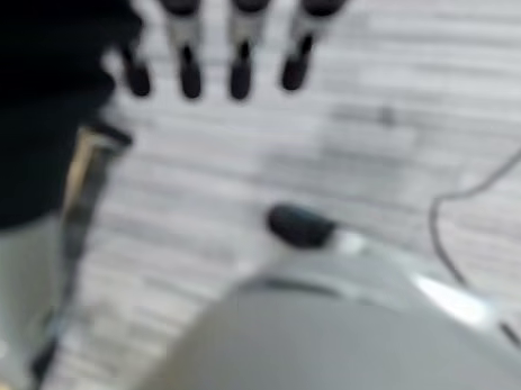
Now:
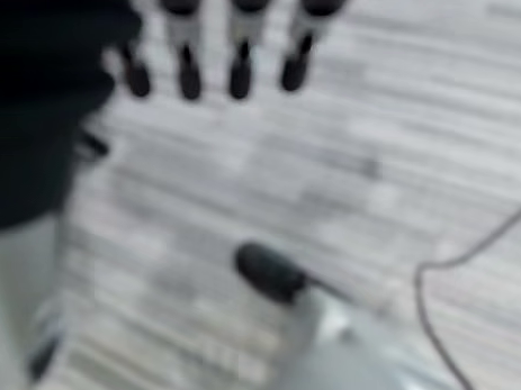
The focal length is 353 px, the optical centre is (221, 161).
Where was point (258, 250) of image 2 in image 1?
[287, 209]
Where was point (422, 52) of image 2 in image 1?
out of view
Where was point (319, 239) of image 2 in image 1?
[344, 190]
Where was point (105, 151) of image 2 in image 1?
[129, 141]
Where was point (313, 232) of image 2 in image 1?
[336, 184]
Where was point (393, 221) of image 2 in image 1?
[413, 163]
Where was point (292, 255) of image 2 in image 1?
[320, 209]
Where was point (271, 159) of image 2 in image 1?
[288, 121]
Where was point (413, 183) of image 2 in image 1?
[429, 123]
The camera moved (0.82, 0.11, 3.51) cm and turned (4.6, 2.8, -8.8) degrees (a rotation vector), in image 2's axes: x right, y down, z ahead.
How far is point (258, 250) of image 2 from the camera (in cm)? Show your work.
In image 1: (287, 209)
Lens distortion: small
Without the rotation = (287, 209) rotated by (-4.6, -2.8, 8.8) degrees = (260, 246)
Shift in y = 246 - 250 = -4 px, too small to triangulate
Estimated depth ~ 60.3 cm
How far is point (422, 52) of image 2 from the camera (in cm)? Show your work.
In image 1: out of view, so can't triangulate
Estimated depth ~ 69.9 cm
